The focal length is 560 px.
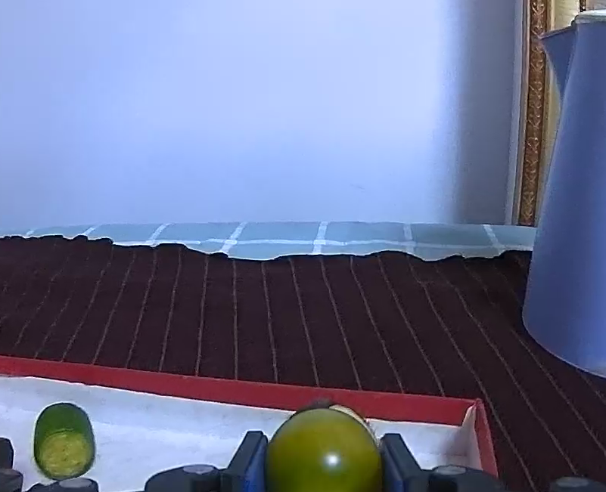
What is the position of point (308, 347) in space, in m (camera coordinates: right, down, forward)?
(0.003, 0.066, 0.363)

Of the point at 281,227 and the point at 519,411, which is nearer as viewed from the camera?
the point at 519,411

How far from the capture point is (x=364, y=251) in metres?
0.526

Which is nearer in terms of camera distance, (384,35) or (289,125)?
(384,35)

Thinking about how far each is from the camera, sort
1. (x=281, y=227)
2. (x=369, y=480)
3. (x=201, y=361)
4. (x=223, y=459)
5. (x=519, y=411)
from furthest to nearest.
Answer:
(x=281, y=227) > (x=201, y=361) > (x=519, y=411) > (x=223, y=459) > (x=369, y=480)

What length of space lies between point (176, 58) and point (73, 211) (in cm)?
33.0

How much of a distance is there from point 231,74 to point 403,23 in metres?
0.255

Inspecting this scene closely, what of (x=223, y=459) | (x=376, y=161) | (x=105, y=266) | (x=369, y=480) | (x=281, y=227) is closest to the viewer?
(x=369, y=480)

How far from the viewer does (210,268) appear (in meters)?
0.485

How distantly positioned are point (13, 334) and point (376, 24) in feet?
1.941

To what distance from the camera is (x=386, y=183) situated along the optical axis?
31.54 inches

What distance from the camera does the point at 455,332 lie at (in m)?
0.376

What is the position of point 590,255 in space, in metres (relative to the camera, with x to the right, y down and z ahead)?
(0.177, 0.002, 0.316)

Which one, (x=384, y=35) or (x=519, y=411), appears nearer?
(x=519, y=411)

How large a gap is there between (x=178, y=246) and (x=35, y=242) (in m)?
0.186

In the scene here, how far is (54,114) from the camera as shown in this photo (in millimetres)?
876

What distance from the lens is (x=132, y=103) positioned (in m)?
0.841

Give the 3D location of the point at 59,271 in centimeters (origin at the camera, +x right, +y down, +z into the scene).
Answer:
(-23.0, 2.0, 49.7)

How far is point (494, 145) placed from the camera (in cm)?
74.5

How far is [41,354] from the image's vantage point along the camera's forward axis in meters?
0.360

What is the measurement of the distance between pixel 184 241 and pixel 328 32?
14.73 inches

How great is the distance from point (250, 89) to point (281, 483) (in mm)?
735

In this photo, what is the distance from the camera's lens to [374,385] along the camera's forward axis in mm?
321
